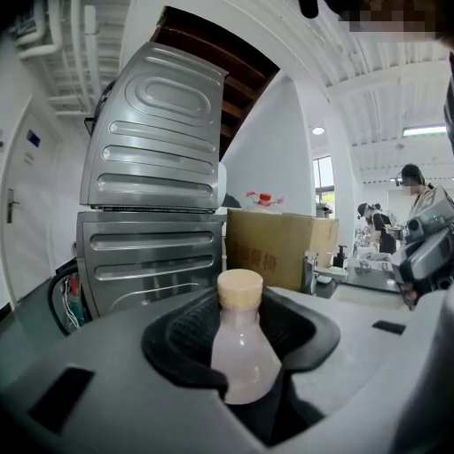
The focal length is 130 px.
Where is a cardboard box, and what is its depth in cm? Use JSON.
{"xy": [269, 245], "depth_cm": 61.6}
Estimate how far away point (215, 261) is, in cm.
53.7
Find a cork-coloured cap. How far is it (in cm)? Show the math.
Location: (238, 287)
Endpoints: (218, 289), (262, 289)
Size in the image = 262 − 218 = 44 px
True size ≈ 3.1 cm
Depth = focal length × true size ÷ size in the image = 130 × 3.1 ÷ 44 = 9.2 cm
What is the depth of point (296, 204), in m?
1.117
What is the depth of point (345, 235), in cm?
146.9
